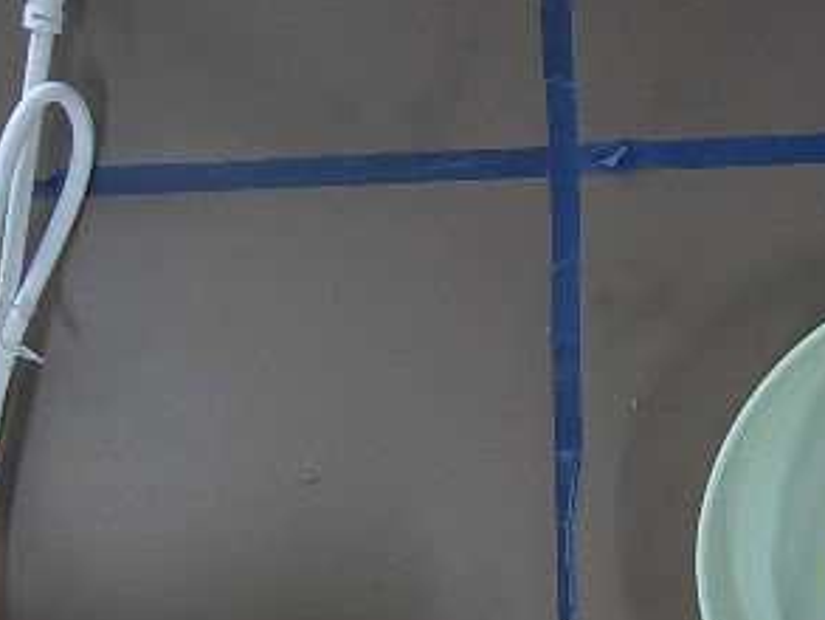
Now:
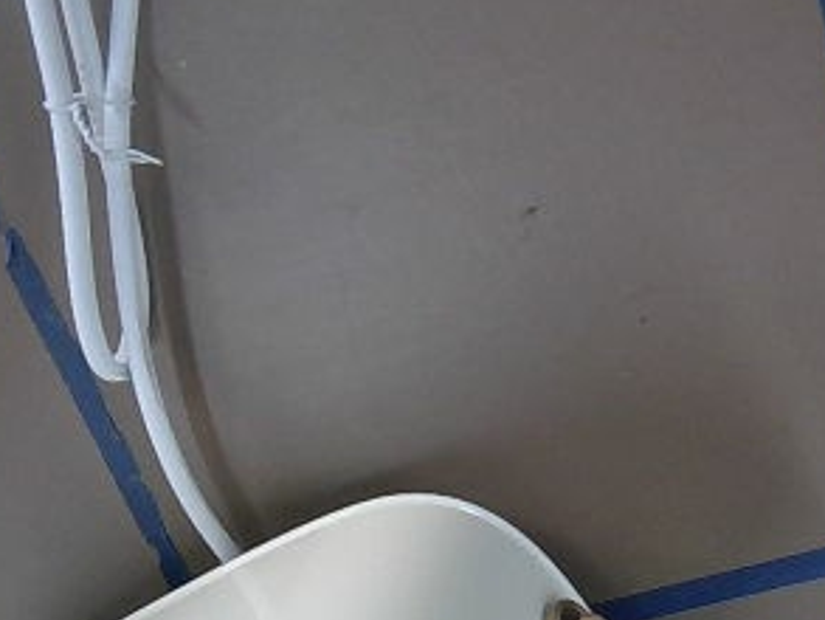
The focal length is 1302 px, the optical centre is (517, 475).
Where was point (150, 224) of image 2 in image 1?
[10, 405]
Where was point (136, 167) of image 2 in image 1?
[20, 360]
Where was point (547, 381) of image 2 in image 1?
[289, 610]
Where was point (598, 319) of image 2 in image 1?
[340, 574]
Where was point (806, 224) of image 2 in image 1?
[509, 546]
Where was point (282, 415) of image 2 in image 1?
[67, 581]
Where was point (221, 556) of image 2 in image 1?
out of view
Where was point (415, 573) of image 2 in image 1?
out of view
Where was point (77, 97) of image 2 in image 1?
out of view
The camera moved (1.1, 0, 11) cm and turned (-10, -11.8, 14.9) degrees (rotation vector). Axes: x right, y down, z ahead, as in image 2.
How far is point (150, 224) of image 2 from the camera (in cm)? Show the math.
In image 1: (10, 405)
Lens distortion: small
With the camera's turn undone = (10, 405) rotated by (10, 11.8, -14.9) degrees = (262, 280)
Parallax in x = 262 − 150 = 112 px
Pixels from centre = 262 − 517 = -255 px
Depth = (focal length × move right − pixels from centre × move ahead) ÷ parallax = (1302 × 1.1 − (-255) × 11) ÷ 112 = (1432.2 − (-2805)) ÷ 112 = 4237.2 ÷ 112 = 37.8 cm
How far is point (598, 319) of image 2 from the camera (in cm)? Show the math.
In image 1: (340, 574)
Lens distortion: small
With the camera's turn undone = (340, 574) rotated by (10, 11.8, -14.9) degrees = (609, 355)
Parallax in y = 355 − 319 = 36 px
Pixels from centre = 355 − 475 = -120 px
Depth = (focal length × move down − pixels from centre × move ahead) ÷ parallax = (1302 × 0 − (-120) × 11) ÷ 36 = (0 − (-1320)) ÷ 36 = 1320 ÷ 36 = 36.7 cm
